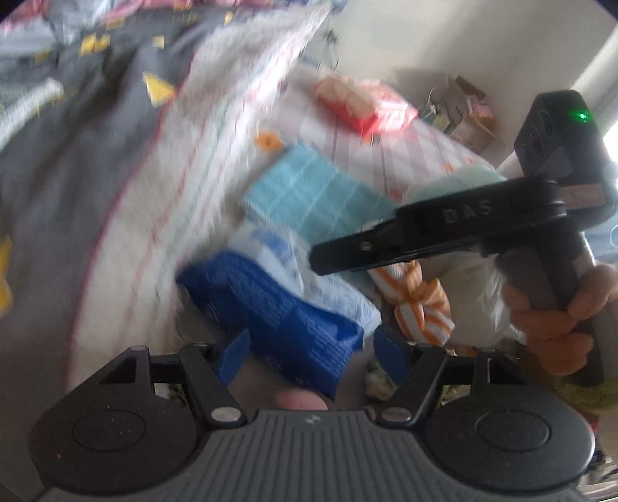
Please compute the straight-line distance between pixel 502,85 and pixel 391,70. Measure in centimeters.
81.0

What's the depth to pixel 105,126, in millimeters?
146

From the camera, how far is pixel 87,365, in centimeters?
9.4

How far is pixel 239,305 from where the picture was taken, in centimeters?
16.5

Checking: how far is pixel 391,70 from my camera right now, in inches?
61.3

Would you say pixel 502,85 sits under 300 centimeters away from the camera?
Yes.

